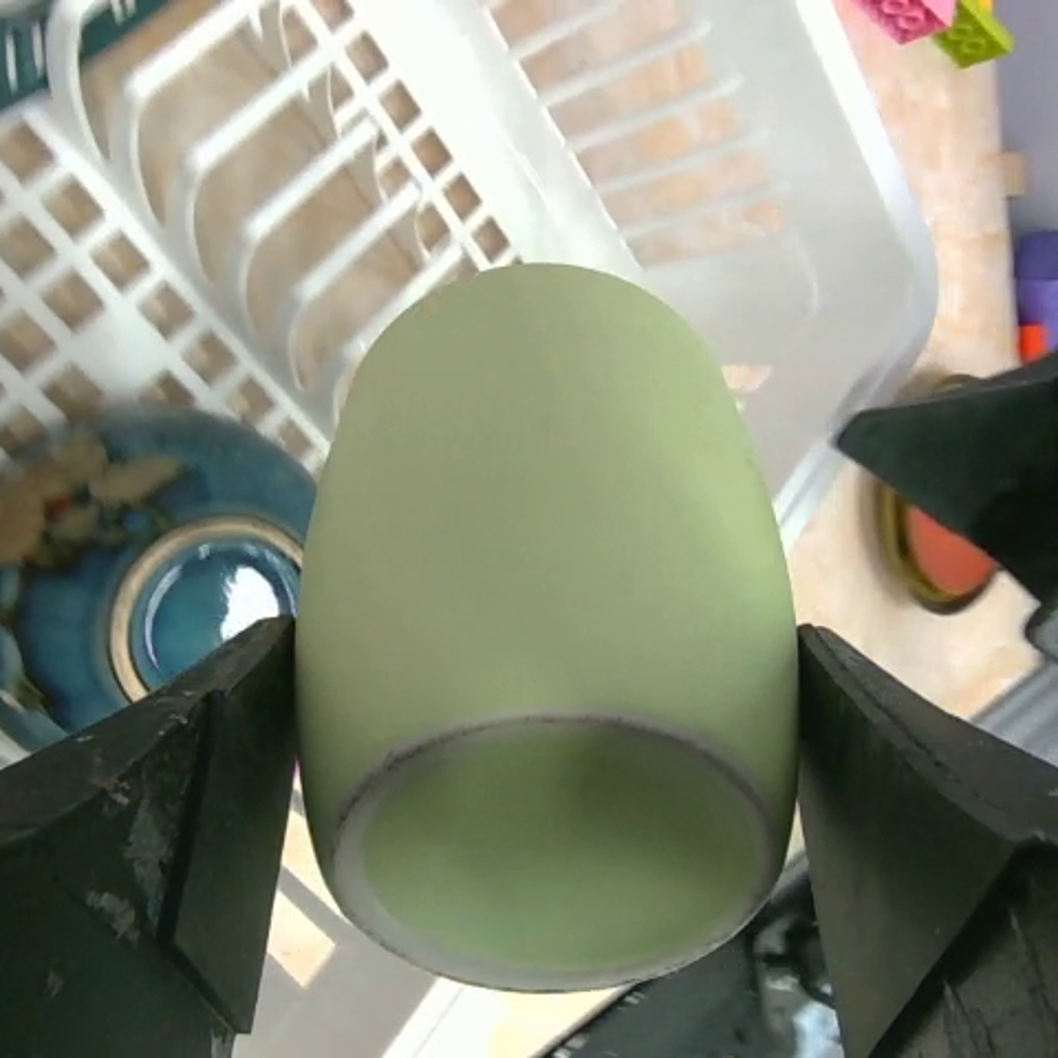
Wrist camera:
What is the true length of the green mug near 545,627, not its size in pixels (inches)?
Approximately 4.4 in.
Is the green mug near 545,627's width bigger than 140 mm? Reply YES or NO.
NO.
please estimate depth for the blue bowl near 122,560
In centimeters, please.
Approximately 24.8 cm.
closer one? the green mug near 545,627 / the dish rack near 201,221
The green mug.
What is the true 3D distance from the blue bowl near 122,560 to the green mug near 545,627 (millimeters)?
Approximately 178 mm.
